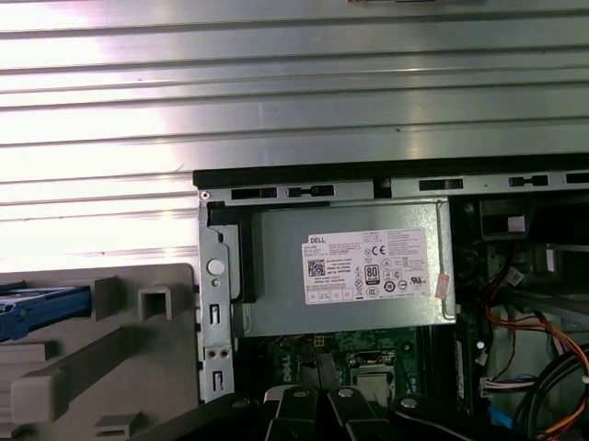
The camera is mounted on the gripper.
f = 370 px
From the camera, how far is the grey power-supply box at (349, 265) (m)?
The depth is 0.223 m.
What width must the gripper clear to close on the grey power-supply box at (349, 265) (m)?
0.078 m or so.
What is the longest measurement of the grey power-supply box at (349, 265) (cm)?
About 11.7 cm, I think.
